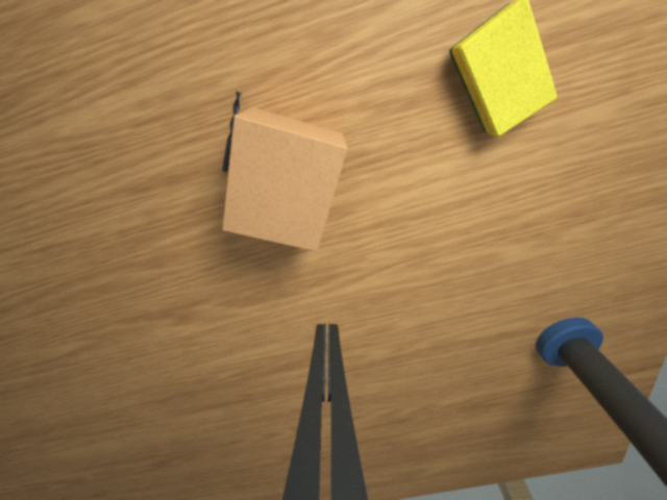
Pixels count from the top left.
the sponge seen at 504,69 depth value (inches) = 10
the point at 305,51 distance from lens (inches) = 11
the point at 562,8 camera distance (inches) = 10
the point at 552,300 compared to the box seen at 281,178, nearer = box seen at 281,178
